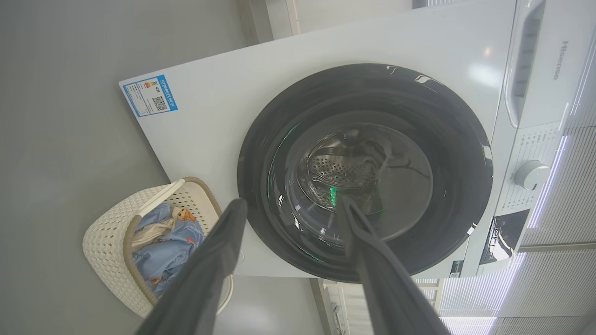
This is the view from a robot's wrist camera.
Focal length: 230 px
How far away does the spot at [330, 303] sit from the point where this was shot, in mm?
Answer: approx. 2102 mm
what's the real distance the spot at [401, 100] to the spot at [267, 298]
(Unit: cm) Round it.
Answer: approx. 110 cm
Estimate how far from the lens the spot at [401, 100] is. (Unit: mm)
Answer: approx. 357 mm
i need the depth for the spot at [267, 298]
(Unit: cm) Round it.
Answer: approx. 112 cm
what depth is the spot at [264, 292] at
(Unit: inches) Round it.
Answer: approx. 43 in
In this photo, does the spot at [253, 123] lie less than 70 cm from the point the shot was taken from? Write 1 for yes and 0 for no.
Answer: 1
